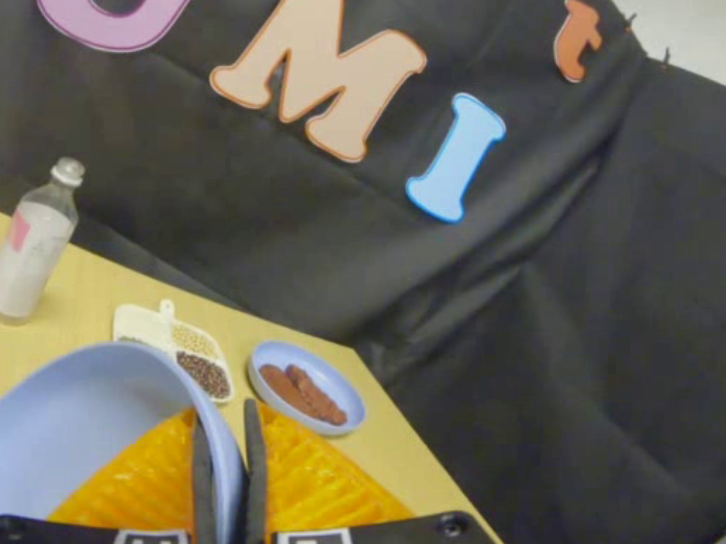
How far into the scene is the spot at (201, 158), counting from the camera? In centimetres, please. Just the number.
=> 77.5
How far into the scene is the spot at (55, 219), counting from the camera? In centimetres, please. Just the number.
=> 35.8
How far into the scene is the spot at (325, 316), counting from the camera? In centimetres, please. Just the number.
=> 101.5
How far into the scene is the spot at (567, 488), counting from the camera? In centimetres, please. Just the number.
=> 91.3
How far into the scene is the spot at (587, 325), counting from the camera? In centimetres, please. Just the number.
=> 111.7
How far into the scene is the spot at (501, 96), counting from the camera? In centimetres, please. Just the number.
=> 104.1
